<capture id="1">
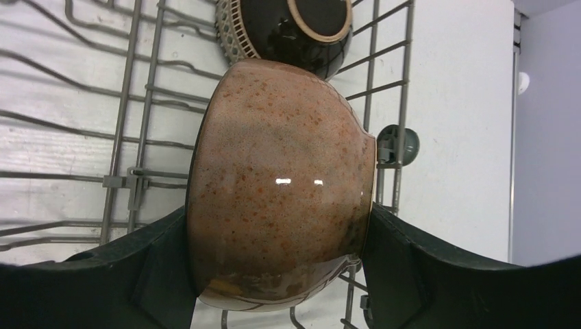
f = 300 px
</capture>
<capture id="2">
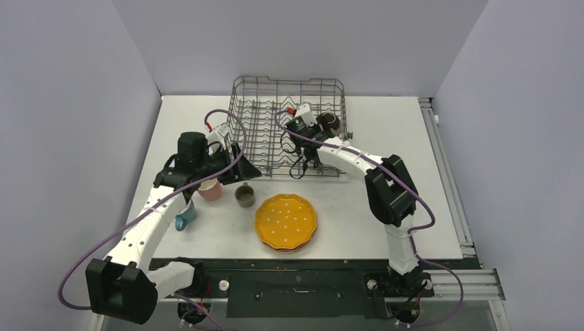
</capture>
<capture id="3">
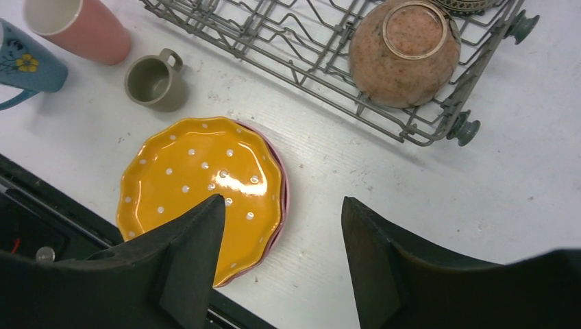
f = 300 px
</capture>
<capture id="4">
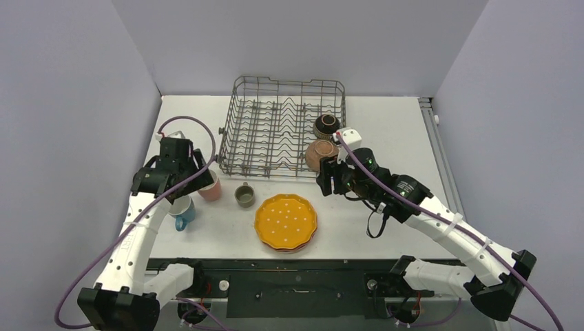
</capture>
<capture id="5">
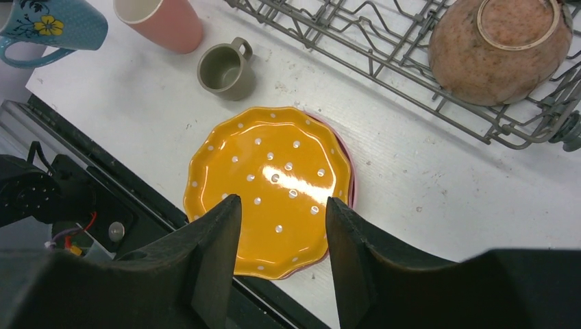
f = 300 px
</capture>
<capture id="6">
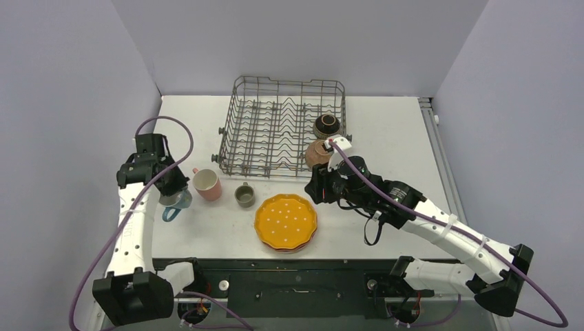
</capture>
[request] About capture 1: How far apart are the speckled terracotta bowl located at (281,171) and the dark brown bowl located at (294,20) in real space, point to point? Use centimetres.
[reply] 13.5cm.
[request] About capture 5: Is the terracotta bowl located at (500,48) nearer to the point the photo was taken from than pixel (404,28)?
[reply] Yes.
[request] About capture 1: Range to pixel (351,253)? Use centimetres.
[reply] 11.7cm.
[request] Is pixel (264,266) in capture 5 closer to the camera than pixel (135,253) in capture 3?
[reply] No.
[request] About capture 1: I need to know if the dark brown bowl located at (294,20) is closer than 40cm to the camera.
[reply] Yes.
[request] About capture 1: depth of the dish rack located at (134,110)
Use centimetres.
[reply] 20.6cm.
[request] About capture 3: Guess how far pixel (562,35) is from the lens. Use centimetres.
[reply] 36.0cm.
